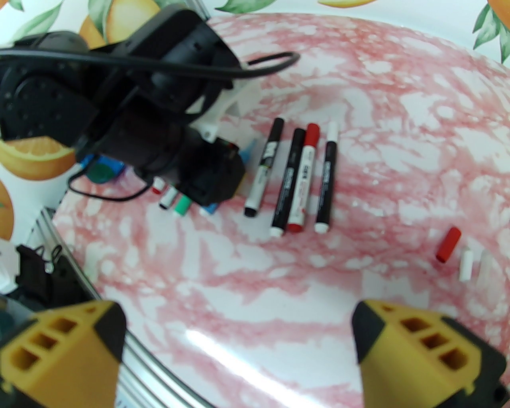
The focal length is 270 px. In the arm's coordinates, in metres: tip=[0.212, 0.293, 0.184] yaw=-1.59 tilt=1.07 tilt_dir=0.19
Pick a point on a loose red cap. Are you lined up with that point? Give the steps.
Loose red cap: pixel (448, 244)
Spot straight below the gripper: (307, 330)
Gap right in the picture ≈ 0.163 m
Gap up in the picture ≈ 0.054 m
Picture right, in the arm's axes = (cos(yaw), sin(yaw)) = (cos(-1.59), sin(-1.59)) = (-0.019, -1.000)
Picture up, in the arm's axes = (-sin(yaw), cos(yaw)) = (1.000, -0.019)
Move = gap right × picture right + gap up × picture up = 0.163 × (-0.019, -1.000) + 0.054 × (1.000, -0.019) = (0.051, -0.164) m
New position = tip + move = (0.212, 0.293) + (0.051, -0.164) = (0.263, 0.129) m
Distance to move = √(0.051² + (-0.164)²) = 0.172 m
Lined up (within 0.02 m)? 0.172 ≥ 0.02, so no
